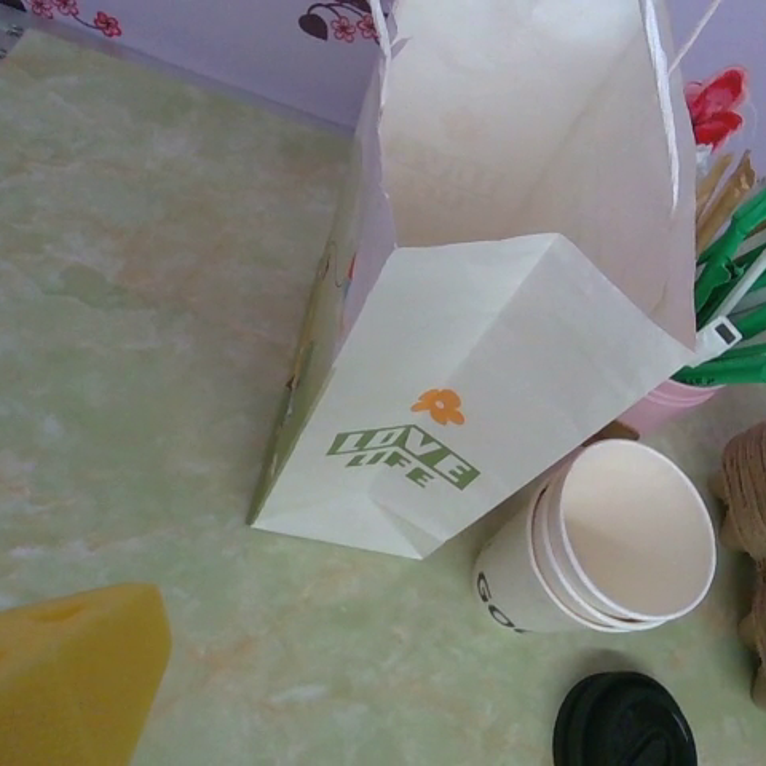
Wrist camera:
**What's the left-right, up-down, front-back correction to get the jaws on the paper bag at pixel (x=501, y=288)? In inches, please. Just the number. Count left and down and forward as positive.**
(-0.3, -0.1, 4.7)

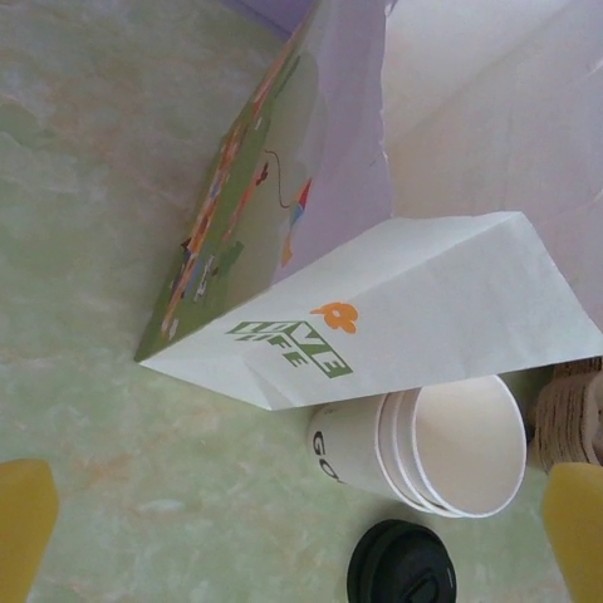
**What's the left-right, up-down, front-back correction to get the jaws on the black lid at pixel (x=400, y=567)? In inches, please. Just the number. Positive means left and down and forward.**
(-2.9, 10.6, 5.9)

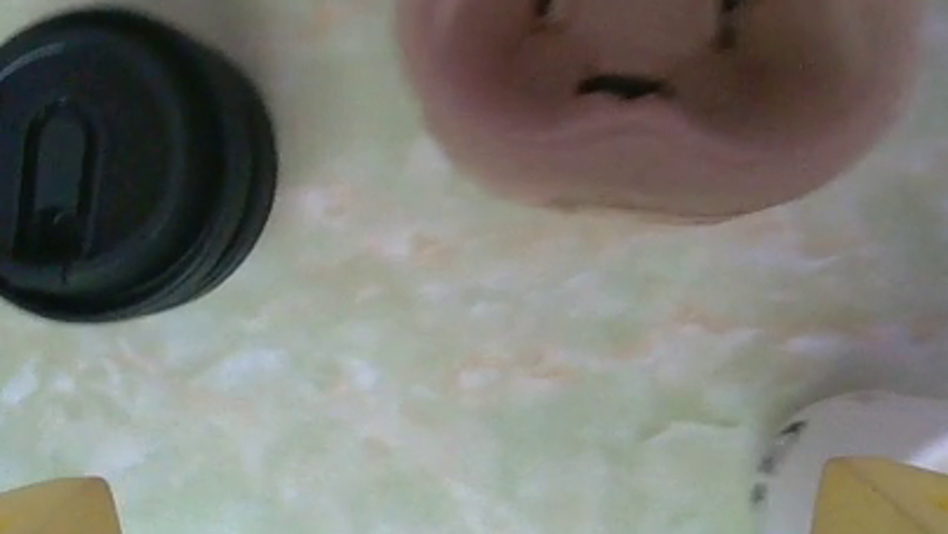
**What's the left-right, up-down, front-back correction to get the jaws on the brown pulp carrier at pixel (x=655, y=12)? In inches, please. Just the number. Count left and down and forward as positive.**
(-1.9, -0.4, 5.9)

